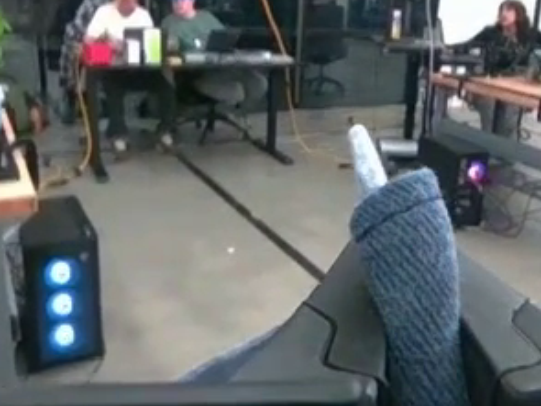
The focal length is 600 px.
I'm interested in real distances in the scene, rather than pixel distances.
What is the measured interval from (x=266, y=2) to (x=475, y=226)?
258.3cm

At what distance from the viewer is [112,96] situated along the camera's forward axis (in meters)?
4.360

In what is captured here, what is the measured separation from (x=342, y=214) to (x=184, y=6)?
6.239 feet

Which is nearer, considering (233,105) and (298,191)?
(298,191)

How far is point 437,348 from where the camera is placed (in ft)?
0.230

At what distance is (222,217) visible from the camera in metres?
3.552

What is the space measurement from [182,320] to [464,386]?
99.58 inches

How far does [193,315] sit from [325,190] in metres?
1.706

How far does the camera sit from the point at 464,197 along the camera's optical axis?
3454mm

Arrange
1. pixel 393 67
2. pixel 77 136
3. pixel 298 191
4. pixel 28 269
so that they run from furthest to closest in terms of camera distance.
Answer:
pixel 393 67, pixel 77 136, pixel 298 191, pixel 28 269

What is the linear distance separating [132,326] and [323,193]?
1799mm

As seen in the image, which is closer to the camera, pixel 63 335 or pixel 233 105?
pixel 63 335

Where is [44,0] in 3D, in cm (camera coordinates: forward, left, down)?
(436.1, 158.4, -143.7)

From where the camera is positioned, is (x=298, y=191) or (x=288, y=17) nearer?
(x=298, y=191)

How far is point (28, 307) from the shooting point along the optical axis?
2145 millimetres

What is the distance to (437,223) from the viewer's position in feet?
0.255

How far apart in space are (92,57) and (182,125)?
3.972 feet

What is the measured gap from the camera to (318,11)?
5009mm

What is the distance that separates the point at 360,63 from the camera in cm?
527.0

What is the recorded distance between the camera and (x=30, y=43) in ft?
14.486

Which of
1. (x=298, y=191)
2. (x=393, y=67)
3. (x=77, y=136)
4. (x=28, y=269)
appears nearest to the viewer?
(x=28, y=269)

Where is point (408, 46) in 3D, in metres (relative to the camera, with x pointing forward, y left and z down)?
(4.226, -1.010, -1.143)

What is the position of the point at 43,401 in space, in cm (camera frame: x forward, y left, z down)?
(3.7, 1.3, 1.1)
